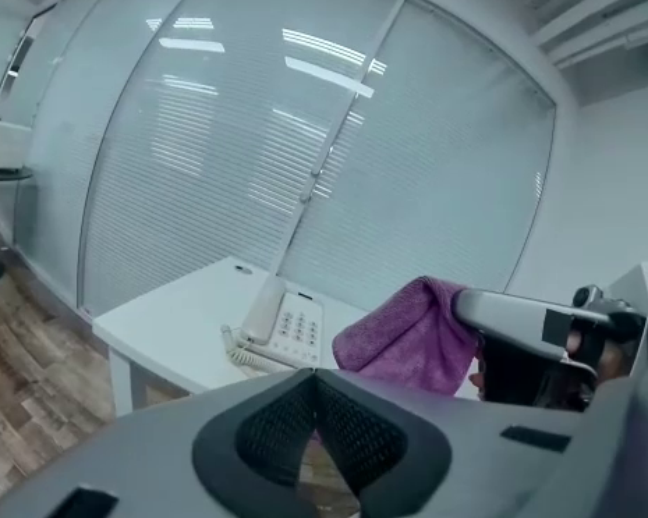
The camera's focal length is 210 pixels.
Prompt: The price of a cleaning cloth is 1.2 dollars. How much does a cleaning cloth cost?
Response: 1.2 dollars

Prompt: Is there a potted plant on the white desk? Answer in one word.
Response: No

Prompt: What's the spatial distance between the cloth @ (411, 333) and point (206, 171) (cm)?
Response: 92.1 cm

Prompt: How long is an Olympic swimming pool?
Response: 50 metres

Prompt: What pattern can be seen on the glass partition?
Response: The glass partition has fine horizontal stripes.

Prompt: Verify: point (140, 205) has smaller depth from the camera than the cloth @ (411, 333). Write 1 for yes and 0 for no.
Response: 0

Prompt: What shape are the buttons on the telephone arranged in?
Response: The buttons are arranged in a rectangular grid.

